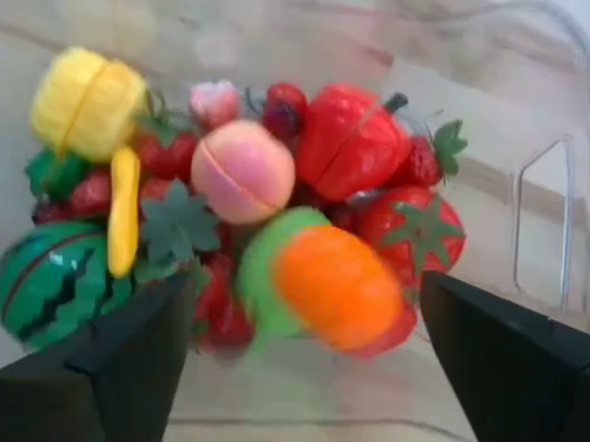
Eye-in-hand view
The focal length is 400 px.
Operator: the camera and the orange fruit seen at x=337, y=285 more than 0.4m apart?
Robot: No
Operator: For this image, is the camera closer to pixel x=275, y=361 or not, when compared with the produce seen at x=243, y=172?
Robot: No
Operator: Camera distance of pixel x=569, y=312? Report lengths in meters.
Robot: 0.276
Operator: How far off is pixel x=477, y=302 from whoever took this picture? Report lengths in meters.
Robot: 0.086
